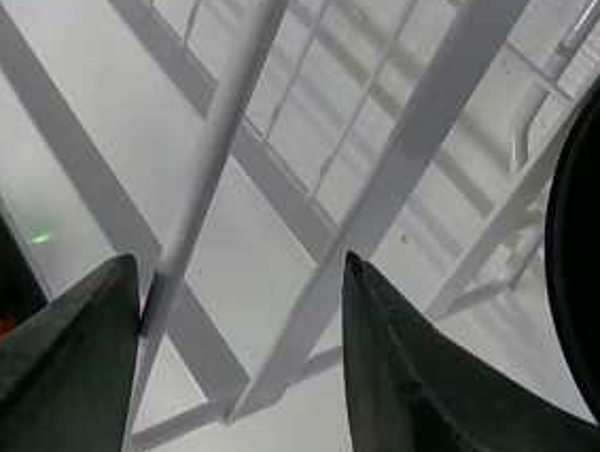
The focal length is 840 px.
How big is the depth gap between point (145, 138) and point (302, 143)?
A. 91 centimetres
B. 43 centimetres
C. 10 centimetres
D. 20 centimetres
C
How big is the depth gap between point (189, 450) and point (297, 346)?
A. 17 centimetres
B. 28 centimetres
B
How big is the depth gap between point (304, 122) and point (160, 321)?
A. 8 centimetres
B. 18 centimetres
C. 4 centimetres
B
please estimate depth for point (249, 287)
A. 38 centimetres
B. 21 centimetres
A
